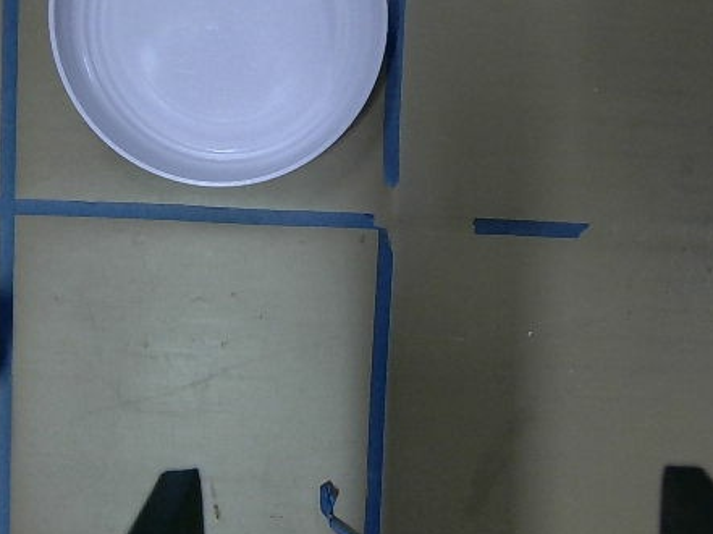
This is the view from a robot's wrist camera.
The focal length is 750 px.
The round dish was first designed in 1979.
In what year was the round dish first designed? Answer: In 1979
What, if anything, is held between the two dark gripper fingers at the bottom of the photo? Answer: The gripper isn't holding anything.
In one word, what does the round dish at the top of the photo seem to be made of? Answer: Plastic
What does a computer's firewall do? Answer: It monitors network traffic and blocks connections that aren't allowed.
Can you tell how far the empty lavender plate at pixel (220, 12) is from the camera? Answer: 18.3 inches.
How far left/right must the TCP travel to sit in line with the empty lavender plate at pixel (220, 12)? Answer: 4.3 inches left.
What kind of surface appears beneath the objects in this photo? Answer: It is a flat, brownish surface that looks like cardboard.
